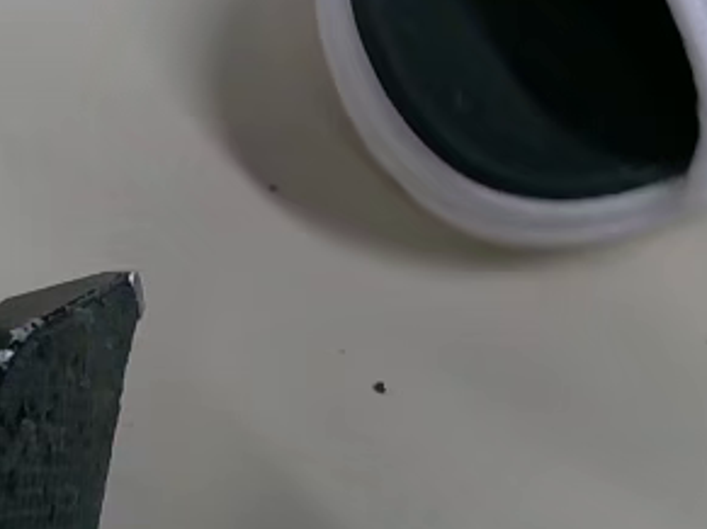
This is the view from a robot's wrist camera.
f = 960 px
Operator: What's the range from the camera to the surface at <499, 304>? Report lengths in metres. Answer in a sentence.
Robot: I'd estimate 0.17m.
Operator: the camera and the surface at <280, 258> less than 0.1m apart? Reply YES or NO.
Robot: NO.
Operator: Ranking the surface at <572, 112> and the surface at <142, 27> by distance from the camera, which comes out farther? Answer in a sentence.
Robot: I'd go with the surface at <142, 27>.
